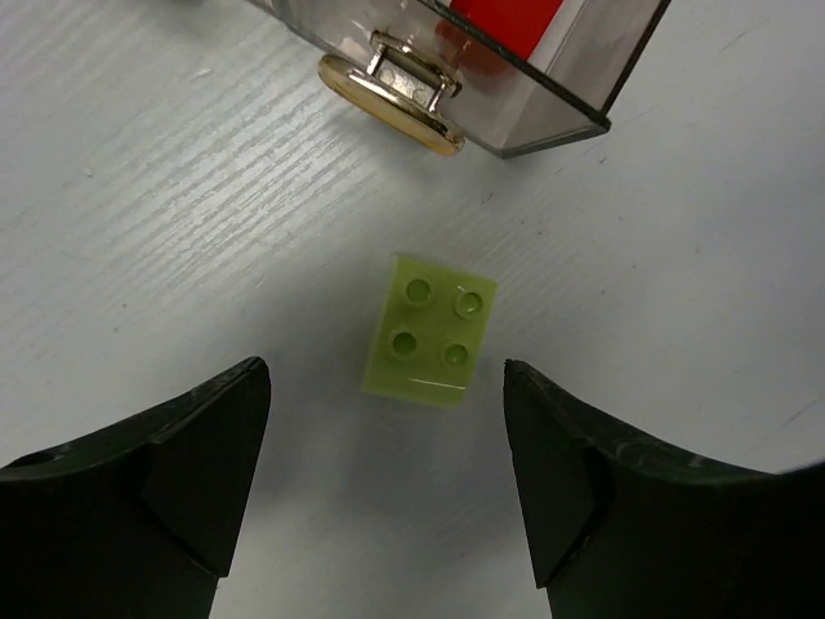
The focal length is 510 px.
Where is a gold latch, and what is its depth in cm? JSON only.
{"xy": [393, 94], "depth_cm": 11.3}
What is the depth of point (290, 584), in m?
0.186
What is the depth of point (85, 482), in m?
0.065
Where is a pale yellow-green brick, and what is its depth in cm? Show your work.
Location: (432, 329)
Opposite edges: (410, 400), (448, 269)
Size in pixels = √((448 - 410)² + (400 - 269)²) = 136 px
Actual size ≈ 4.3 cm
Depth = focal length × actual size / size in pixels = 510 × 4.3 / 136 = 16.1 cm
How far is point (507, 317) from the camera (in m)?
0.174
